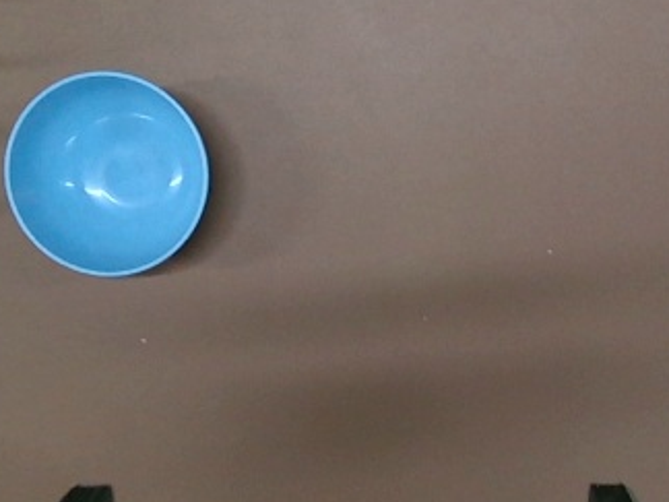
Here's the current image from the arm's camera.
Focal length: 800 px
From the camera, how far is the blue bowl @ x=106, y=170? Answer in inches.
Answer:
22.0in
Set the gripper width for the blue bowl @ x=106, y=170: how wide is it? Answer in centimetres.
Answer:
13.0cm
